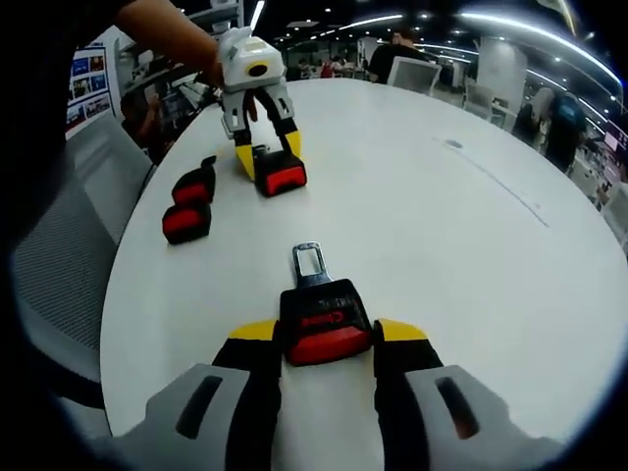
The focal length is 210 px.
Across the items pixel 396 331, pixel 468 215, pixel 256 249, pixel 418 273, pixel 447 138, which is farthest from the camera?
pixel 447 138

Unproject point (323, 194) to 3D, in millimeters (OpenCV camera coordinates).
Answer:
(3, -41, 224)

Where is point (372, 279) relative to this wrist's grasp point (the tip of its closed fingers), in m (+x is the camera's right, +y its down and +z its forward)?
(0.034, -0.028, 0.022)

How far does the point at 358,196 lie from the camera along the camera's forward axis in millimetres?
219

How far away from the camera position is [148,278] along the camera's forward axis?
148mm

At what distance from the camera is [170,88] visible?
1805 millimetres

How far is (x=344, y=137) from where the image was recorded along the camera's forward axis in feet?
1.145

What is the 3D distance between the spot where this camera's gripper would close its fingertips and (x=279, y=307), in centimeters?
3.5

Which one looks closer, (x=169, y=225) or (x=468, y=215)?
(x=169, y=225)

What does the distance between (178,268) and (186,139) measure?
48.8 cm

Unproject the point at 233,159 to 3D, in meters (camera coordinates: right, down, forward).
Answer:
(-0.146, -0.122, 0.310)

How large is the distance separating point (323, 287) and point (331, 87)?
1.063 metres

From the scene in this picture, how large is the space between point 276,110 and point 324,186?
127 mm

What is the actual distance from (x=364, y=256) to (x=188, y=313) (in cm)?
14.7

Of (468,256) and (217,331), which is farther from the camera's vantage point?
(468,256)

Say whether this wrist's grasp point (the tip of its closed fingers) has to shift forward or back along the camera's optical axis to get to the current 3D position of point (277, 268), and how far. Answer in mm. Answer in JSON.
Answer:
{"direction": "forward", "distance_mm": 32}

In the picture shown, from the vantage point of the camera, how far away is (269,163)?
22.3 cm

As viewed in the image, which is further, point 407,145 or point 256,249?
point 407,145

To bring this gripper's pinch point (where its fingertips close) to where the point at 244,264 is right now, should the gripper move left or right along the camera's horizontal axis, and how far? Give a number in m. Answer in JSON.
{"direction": "left", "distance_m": 0.066}

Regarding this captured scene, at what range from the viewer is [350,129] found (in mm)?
386

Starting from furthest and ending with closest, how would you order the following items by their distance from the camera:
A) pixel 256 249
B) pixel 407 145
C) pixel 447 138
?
pixel 447 138 → pixel 407 145 → pixel 256 249

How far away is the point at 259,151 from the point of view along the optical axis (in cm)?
29.9

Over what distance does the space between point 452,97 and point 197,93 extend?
197.84 inches

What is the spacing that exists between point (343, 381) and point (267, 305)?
72 mm

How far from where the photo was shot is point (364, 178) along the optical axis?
247 mm

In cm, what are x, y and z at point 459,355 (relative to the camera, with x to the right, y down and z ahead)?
(9.3, 8.2, 9.8)

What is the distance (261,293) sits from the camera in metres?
0.142
